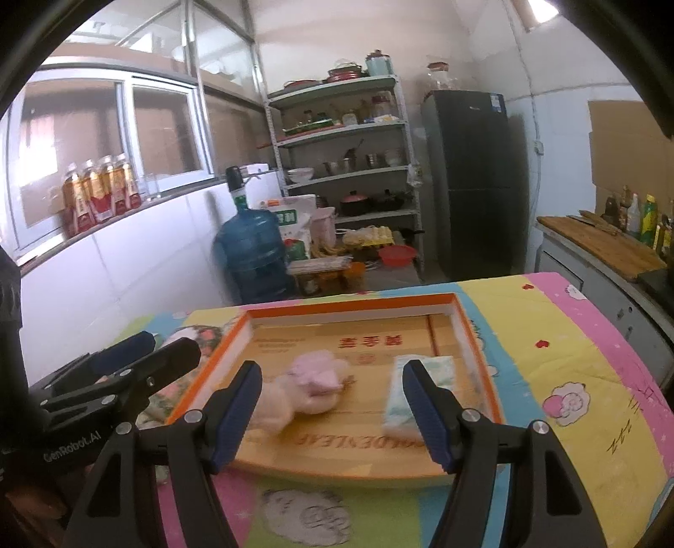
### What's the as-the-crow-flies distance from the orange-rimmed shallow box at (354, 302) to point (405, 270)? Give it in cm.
About 82.9 centimeters

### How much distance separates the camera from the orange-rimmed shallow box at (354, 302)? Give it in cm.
About 34.1 centimeters

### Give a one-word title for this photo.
Kitchen

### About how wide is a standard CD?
A standard CD is about 12 centimetres across.

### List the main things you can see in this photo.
Shallow box, soft toy, pale packet, patterned tablecloth, water jug, shelves, fridge, bottles, window, counter, gripper

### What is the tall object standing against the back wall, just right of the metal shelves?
It is a dark refrigerator.

